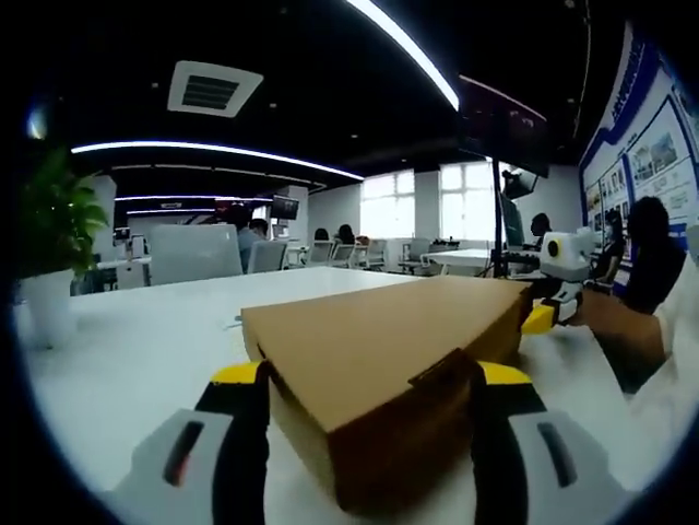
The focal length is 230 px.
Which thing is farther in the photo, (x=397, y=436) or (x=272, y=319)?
(x=272, y=319)

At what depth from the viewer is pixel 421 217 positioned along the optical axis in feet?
16.790

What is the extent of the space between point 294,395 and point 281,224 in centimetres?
394.1

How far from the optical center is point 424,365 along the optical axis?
9.7 cm

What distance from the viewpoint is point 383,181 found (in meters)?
5.641

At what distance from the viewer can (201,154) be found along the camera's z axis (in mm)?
3224

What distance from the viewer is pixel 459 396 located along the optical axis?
10.7cm

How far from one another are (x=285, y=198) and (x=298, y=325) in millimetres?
3815

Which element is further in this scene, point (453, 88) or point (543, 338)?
point (453, 88)

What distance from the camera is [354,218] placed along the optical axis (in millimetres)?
5962

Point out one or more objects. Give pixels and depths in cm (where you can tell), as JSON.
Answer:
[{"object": "white bench", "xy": [131, 361]}, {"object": "closed brown cardboard shoe box", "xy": [381, 361], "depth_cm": 10.3}]

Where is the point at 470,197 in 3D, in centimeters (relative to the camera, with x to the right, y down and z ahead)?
(224.5, -147.1, 448.0)

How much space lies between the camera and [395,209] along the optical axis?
5.514 metres

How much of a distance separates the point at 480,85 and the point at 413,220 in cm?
462.5

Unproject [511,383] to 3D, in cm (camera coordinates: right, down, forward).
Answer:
(6.4, 5.2, 7.7)

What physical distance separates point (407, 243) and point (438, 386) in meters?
5.042

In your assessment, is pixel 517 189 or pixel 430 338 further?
pixel 517 189

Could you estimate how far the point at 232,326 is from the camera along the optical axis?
0.359m
